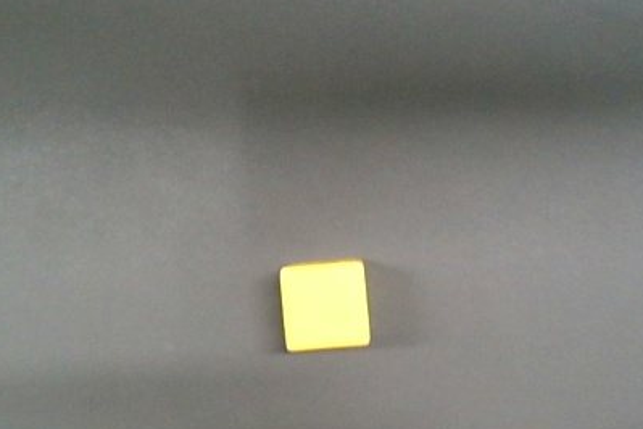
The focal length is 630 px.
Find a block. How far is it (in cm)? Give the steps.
Location: (324, 305)
Edges: (321, 261), (328, 348)
Apparent size = sqrt((328 - 321)**2 + (348 - 261)**2) = 87 px
True size ~ 5.2 cm
Depth = focal length * true size / apparent size = 630 * 5.2 / 87 = 37.7 cm
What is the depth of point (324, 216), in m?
0.417
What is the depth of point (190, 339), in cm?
42.5
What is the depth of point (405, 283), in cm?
42.0
